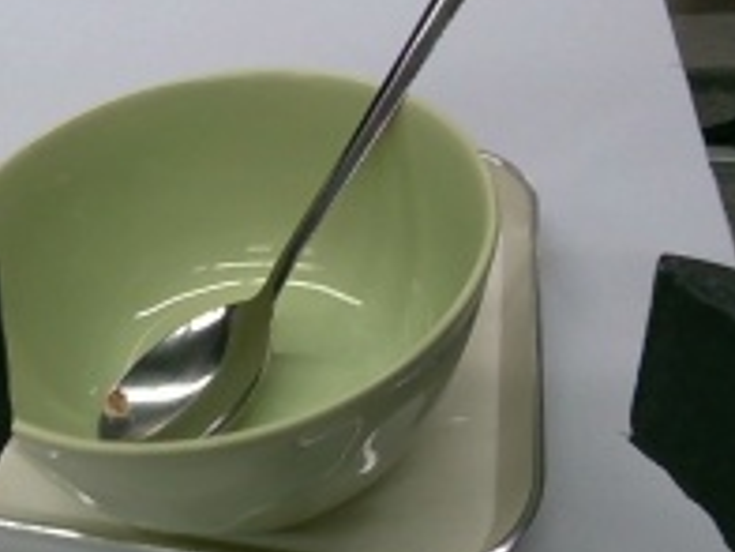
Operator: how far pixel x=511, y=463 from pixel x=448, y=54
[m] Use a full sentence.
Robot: The estimated distance from pixel x=448, y=54 to pixel x=511, y=463 is 0.203 m.
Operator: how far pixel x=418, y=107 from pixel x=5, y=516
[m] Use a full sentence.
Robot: The estimated distance from pixel x=5, y=516 to pixel x=418, y=107 is 0.134 m.
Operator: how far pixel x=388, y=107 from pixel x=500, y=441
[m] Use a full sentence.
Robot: The estimated distance from pixel x=500, y=441 to pixel x=388, y=107 is 0.084 m.
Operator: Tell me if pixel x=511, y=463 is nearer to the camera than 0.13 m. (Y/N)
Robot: N
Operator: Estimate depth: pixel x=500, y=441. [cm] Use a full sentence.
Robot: Pixel x=500, y=441 lies at roughly 20.1 cm from the camera.
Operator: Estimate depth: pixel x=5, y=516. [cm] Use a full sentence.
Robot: Pixel x=5, y=516 appears at a camera distance of 17.9 cm.
